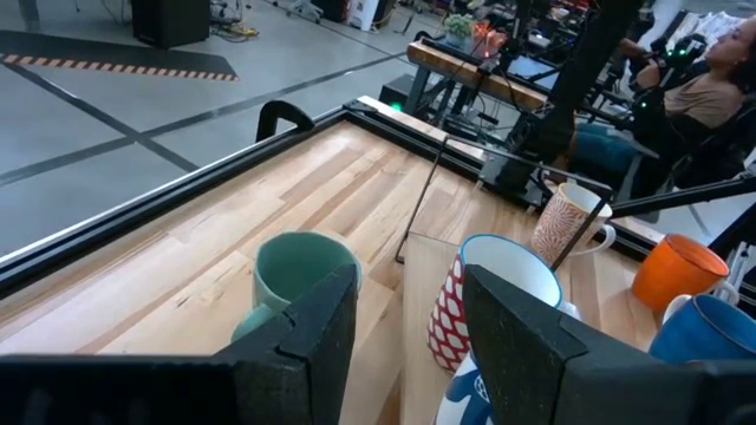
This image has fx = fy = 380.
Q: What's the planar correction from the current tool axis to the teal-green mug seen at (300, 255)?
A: To line the gripper up with the teal-green mug seen at (300, 255) in its own frame, it should move 8.5 cm left and 10.0 cm down.
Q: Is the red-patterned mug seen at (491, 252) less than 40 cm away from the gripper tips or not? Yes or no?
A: yes
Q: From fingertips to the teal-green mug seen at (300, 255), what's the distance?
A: 25.8 cm in a straight line.
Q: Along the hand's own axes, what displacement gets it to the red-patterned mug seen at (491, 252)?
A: It's 8.2 cm right, 8.2 cm down and 19.3 cm forward.
